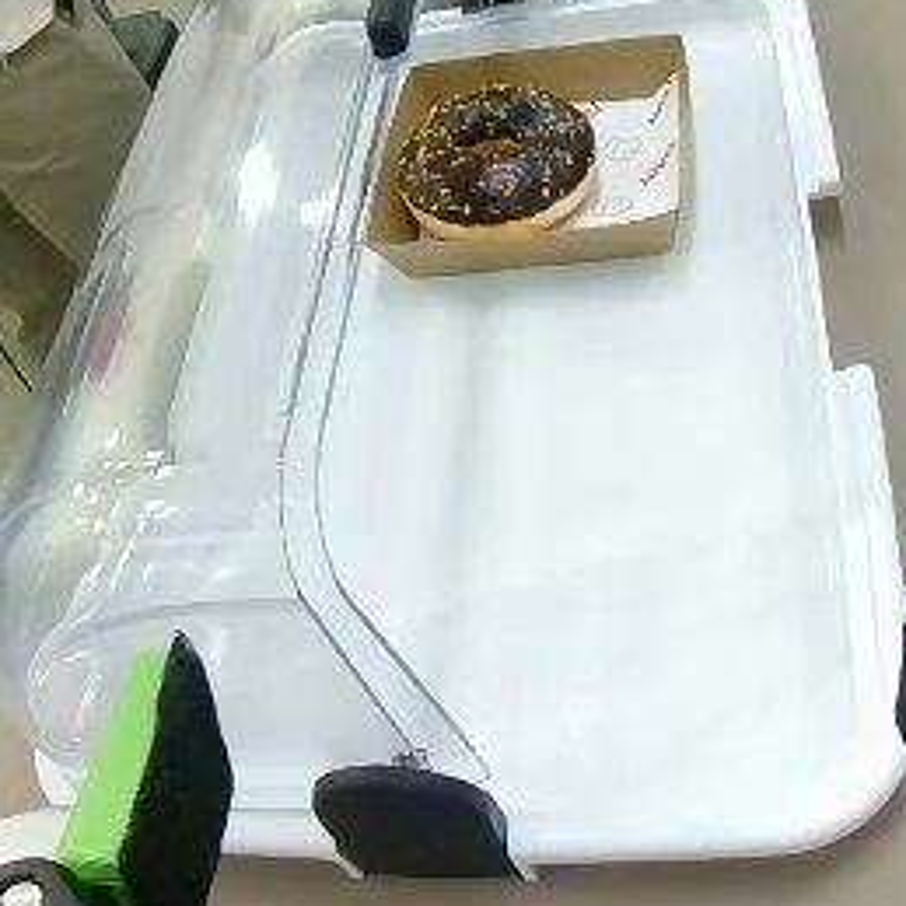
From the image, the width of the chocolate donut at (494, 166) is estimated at 9 cm.
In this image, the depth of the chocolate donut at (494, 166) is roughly 57 cm.
